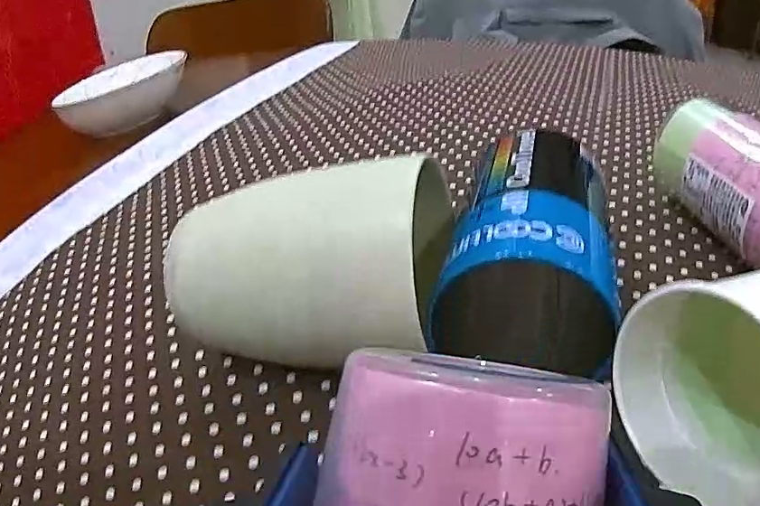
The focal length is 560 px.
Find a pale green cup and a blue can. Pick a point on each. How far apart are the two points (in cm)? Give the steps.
Pale green cup: pixel (299, 281), depth ~ 17.7 cm
Blue can: pixel (525, 272), depth ~ 17.0 cm
Difference across the image ~ 7.2 cm
Depth difference = 17.7 - 17.0 = 0.7 cm
Total distance = sqrt(difference across the image**2 + depth difference**2) = sqrt(7.2**2 + 0.7**2) = 7.2 cm
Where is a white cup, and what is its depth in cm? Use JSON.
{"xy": [733, 380], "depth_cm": 17.6}
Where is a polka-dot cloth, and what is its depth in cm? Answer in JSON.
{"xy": [91, 435], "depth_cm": 19.1}
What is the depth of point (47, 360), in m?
0.228
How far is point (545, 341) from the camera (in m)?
0.183
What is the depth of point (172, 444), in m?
0.190
